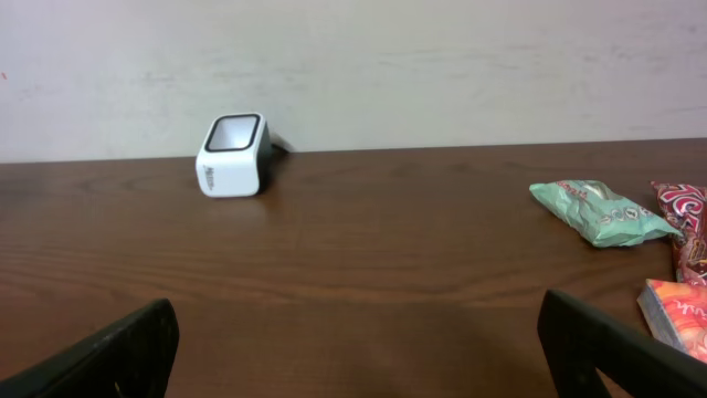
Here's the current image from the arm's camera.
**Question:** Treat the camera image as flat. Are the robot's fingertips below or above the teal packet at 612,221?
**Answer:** below

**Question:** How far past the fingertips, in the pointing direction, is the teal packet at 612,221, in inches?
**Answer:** 9.1 in

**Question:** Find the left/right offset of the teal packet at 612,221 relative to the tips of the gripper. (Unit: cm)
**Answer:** right by 25.0 cm

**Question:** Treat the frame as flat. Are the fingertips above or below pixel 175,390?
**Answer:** above

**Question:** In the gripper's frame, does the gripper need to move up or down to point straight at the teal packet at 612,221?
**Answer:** down

